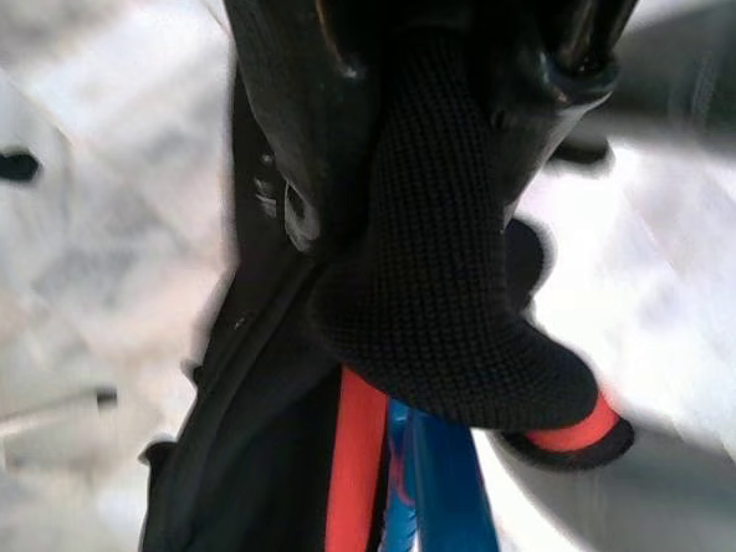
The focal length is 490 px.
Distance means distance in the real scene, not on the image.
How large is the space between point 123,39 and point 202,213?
0.277 m

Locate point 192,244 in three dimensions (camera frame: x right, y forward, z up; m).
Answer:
(-0.284, 0.809, 0.051)

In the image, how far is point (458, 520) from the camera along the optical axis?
70 mm

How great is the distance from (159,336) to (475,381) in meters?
0.873

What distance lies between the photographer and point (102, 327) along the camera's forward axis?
0.844 m

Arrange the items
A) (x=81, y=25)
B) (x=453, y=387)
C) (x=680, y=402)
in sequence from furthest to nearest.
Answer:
1. (x=680, y=402)
2. (x=81, y=25)
3. (x=453, y=387)

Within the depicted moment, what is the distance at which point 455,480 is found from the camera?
0.074m

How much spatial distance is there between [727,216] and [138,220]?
38.39 inches

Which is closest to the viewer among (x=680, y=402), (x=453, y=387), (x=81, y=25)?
(x=453, y=387)

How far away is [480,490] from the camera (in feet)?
0.246

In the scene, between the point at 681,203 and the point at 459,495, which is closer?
the point at 459,495

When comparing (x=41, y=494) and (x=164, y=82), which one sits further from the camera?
(x=41, y=494)

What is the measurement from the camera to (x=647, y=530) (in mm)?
229

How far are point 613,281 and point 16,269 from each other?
3.287ft

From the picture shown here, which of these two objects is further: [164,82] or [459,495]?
[164,82]

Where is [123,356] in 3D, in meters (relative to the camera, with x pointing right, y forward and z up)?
(-0.417, 0.853, -0.137)

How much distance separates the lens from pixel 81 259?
2.693 ft

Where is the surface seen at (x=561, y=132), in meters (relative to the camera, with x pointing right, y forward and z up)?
(0.025, 0.064, 0.019)

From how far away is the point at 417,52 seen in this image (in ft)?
0.189

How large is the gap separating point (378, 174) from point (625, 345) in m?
0.936

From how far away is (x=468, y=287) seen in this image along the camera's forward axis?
56mm

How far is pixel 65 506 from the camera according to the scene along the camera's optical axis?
0.910 meters

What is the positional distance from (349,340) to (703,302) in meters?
0.989
